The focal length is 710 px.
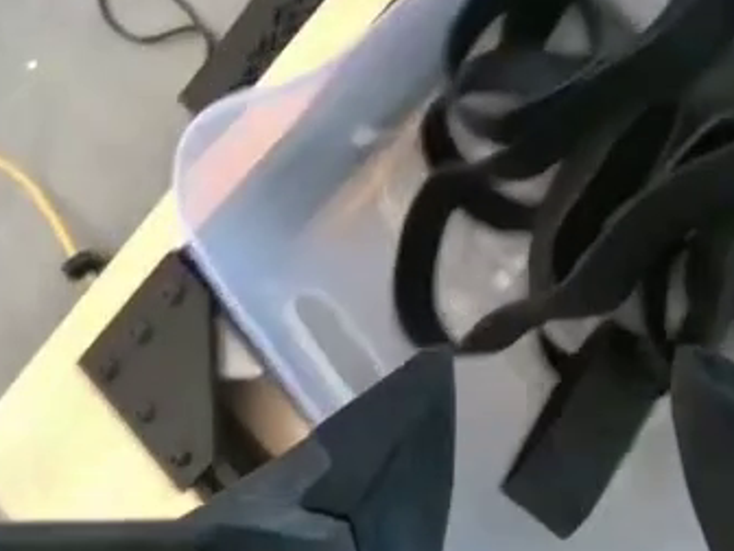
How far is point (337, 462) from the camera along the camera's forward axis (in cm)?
7.1

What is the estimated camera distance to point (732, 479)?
0.078 metres

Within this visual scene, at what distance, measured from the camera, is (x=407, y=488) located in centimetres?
7.5

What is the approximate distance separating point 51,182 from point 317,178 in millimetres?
1359

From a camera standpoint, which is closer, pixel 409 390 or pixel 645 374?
pixel 409 390

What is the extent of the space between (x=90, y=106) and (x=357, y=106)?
4.278 ft

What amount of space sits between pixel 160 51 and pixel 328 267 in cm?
117.5

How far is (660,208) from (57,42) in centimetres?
146.6

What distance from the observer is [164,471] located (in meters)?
0.265

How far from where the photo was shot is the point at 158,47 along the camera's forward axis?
1.302 m

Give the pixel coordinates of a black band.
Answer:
[584,431]

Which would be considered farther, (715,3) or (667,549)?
(667,549)

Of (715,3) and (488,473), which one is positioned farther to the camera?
(488,473)

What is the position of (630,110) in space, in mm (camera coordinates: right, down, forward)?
(63, -40, 161)

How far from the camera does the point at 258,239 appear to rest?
24.1 centimetres

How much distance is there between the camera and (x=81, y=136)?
140.7 centimetres

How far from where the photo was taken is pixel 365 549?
62 mm

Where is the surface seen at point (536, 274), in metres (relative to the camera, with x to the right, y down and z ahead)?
(0.043, 0.000, 0.174)
